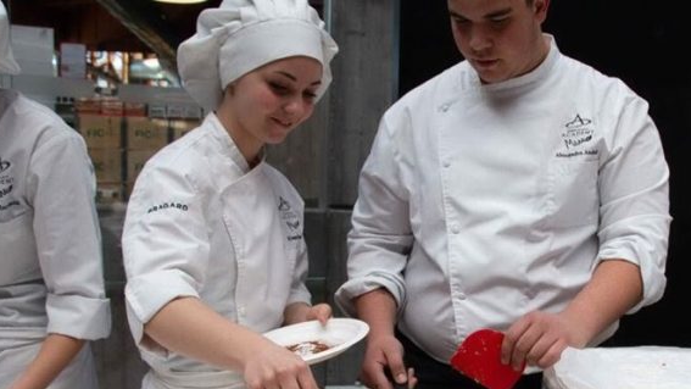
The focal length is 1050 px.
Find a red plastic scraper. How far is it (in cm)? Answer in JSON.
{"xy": [485, 361], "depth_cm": 149.2}
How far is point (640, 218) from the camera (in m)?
1.713
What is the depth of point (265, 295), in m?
1.643
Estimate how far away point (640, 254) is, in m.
1.666
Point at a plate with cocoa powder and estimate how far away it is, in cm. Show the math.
Location: (319, 338)
Edges: (266, 337), (367, 332)
Apparent size = sqrt((367 - 266)**2 + (337 - 332)**2) = 101 px
Real size ~ 15.1 cm
Depth = focal length * real size / apparent size = 1050 * 15.1 / 101 = 157.0 cm
